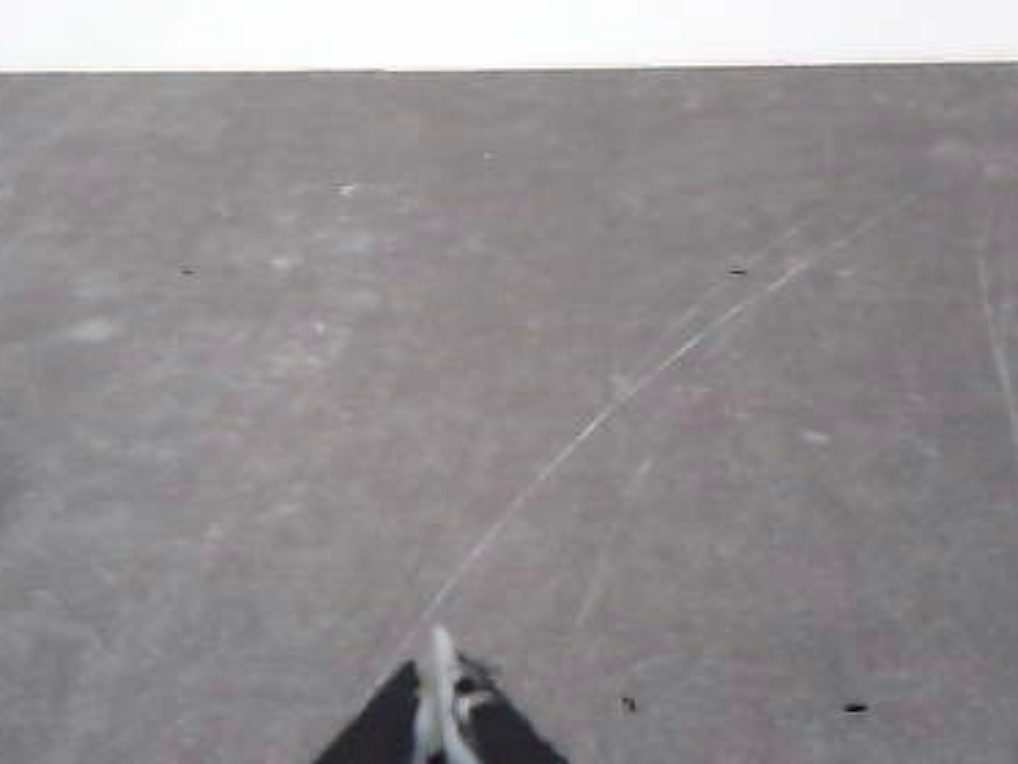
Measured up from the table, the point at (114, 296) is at zero centimetres.
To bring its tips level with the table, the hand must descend twelve centimetres.
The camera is twenty-one centimetres above the table.
